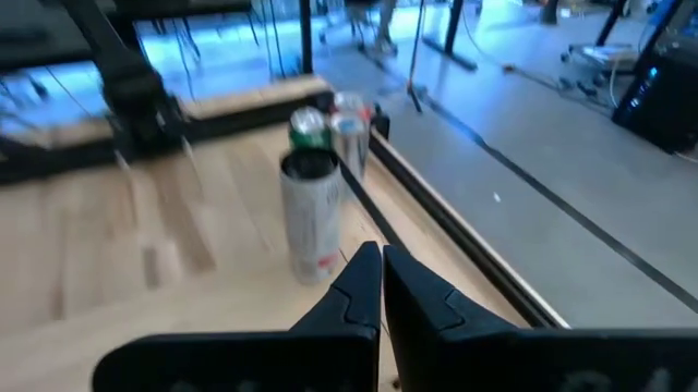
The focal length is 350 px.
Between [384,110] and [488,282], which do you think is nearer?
[488,282]

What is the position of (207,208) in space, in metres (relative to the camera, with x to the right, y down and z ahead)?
(-0.234, 0.019, 0.556)

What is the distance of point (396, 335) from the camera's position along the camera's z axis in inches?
3.38

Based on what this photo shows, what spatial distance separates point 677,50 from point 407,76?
5.922 ft

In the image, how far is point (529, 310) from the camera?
438 millimetres

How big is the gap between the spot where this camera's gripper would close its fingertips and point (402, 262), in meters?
0.02

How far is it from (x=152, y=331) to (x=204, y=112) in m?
0.52

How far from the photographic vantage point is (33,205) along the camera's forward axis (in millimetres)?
541

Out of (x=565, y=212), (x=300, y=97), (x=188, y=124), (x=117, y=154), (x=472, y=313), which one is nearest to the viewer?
(x=472, y=313)

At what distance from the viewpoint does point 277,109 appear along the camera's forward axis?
2.507ft

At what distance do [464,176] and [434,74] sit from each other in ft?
4.65

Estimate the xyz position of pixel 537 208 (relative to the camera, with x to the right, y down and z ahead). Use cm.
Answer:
(97.9, 6.6, 190.3)

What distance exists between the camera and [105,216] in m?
0.53

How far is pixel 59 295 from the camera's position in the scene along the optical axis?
43.4 centimetres

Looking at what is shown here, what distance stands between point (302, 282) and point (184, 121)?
0.46 m

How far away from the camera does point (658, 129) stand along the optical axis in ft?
7.87

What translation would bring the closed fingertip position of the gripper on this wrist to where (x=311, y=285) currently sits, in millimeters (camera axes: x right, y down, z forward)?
(-62, 86, 301)

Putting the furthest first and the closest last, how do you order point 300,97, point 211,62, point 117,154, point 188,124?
point 211,62, point 300,97, point 188,124, point 117,154

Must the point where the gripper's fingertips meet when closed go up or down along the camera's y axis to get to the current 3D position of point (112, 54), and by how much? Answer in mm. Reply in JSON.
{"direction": "up", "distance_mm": 236}

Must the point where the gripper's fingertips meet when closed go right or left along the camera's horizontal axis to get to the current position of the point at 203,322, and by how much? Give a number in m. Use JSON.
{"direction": "left", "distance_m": 0.171}

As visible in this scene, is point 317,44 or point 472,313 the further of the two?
point 317,44

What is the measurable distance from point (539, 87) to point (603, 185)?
1275 mm

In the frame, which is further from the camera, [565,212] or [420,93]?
[420,93]

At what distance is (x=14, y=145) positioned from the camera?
53.9 cm

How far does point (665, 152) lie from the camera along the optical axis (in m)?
2.35

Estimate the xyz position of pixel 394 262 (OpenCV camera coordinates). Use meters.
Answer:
(0.010, 0.017, 0.089)

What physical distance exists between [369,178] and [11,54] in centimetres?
85.9
